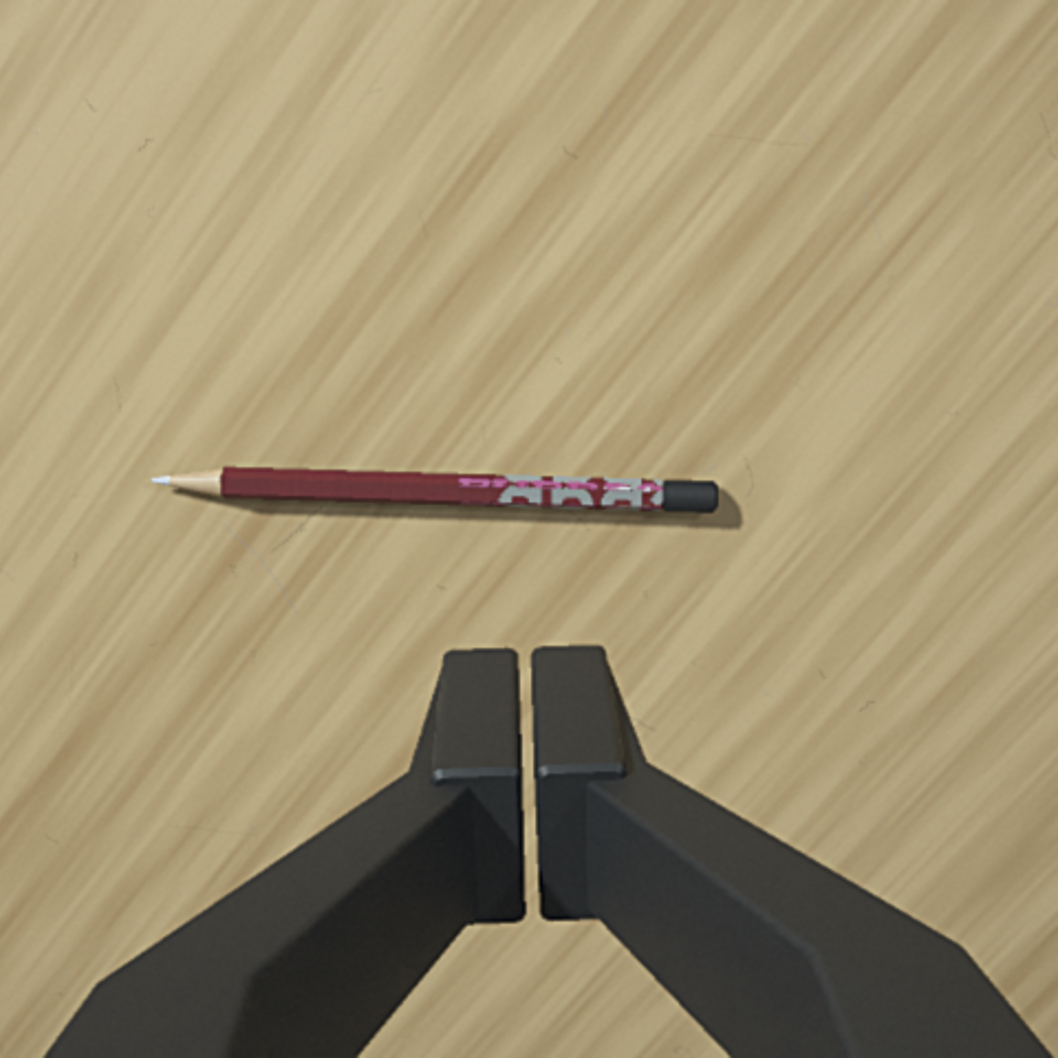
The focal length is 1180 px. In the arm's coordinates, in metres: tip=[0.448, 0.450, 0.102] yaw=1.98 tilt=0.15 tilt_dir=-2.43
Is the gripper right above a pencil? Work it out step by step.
Pencil: pixel (452, 490)
Spot straight below the gripper: (550, 441)
Gap right in the picture ≈ -0.023 m
Gap up in the picture ≈ -0.010 m
Picture right, in the arm's axes = (cos(yaw), sin(yaw)) = (cos(1.98), sin(1.98)) = (-0.398, 0.917)
Picture up, in the arm's axes = (-sin(yaw), cos(yaw)) = (-0.917, -0.398)
Move = gap right * picture right + gap up * picture up = -0.023 * (-0.398, 0.917) + (-0.010) * (-0.917, -0.398) = (0.018, -0.017) m
Target = tip + move = (0.448, 0.450) + (0.018, -0.017) = (0.466, 0.433) m
Distance to move = sqrt(0.018^2 + (-0.017)^2) = 0.025 m
Lined up (within 0.02 m)? 0.025 >= 0.02, so no
